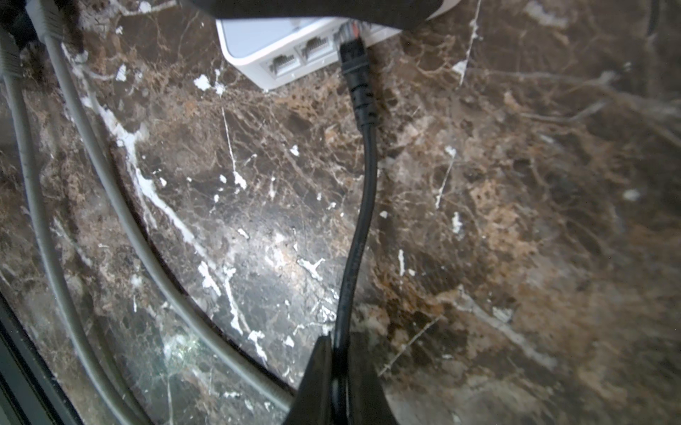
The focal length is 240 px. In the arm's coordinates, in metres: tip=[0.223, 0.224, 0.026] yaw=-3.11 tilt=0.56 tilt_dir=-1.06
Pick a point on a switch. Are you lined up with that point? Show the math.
Switch: pixel (265, 40)
Spot straight below the gripper: (347, 328)
Error right in the image ≈ -0.027 m
Error up in the image ≈ 0.114 m
Image right, in the arm's axes = (cos(yaw), sin(yaw)) = (cos(-3.11), sin(-3.11)) = (-1.000, -0.032)
Image up, in the arm's axes = (-sin(yaw), cos(yaw)) = (0.032, -1.000)
Move = error right * image right + error up * image up = -0.027 * (-1.000, -0.032) + 0.114 * (0.032, -1.000) = (0.031, -0.113) m
Target = tip + move = (0.223, 0.224) + (0.031, -0.113) = (0.254, 0.111) m
Length of the move = sqrt(0.031^2 + (-0.113)^2) = 0.117 m
Lined up (within 0.02 m)? 0.117 >= 0.02, so no
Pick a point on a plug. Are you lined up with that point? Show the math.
Plug: pixel (355, 69)
Spot straight below the gripper: (347, 328)
Error right in the image ≈ 0.007 m
Error up in the image ≈ 0.102 m
Image right, in the arm's axes = (cos(yaw), sin(yaw)) = (cos(-3.11), sin(-3.11)) = (-1.000, -0.032)
Image up, in the arm's axes = (-sin(yaw), cos(yaw)) = (0.032, -1.000)
Move = error right * image right + error up * image up = 0.007 * (-1.000, -0.032) + 0.102 * (0.032, -1.000) = (-0.004, -0.102) m
Target = tip + move = (0.223, 0.224) + (-0.004, -0.102) = (0.219, 0.122) m
Length of the move = sqrt((-0.004)^2 + (-0.102)^2) = 0.102 m
Lined up (within 0.02 m)? 0.102 >= 0.02, so no
